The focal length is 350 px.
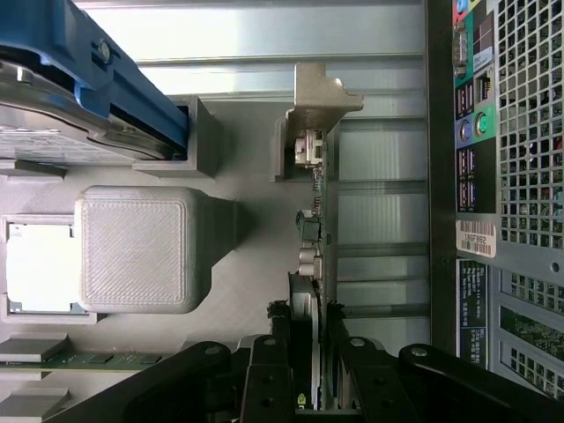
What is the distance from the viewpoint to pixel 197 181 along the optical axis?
21.3 cm

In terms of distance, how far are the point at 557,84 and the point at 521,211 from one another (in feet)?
0.169

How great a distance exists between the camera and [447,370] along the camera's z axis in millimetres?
91

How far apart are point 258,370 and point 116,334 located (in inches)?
6.41

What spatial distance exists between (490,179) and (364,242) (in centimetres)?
7.9

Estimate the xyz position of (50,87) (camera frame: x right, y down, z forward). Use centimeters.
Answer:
(-5.3, -3.0, 7.9)

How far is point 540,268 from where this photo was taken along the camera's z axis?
13.8 cm

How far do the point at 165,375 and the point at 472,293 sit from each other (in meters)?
0.182

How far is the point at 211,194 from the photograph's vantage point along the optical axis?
214 mm

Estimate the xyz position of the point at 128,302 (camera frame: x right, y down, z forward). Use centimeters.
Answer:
(-3.3, 1.9, 7.4)

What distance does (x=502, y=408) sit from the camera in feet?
0.252

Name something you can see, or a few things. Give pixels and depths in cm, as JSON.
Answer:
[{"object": "gpu", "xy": [311, 264], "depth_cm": 15.2}]

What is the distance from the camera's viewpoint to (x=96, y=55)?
3.45 inches

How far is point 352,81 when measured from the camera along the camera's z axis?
216 millimetres

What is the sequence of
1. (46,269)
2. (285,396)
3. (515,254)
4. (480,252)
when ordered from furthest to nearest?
(46,269)
(480,252)
(515,254)
(285,396)

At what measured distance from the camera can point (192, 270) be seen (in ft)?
0.249

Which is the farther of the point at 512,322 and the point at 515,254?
the point at 512,322

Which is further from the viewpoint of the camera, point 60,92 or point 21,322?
point 21,322
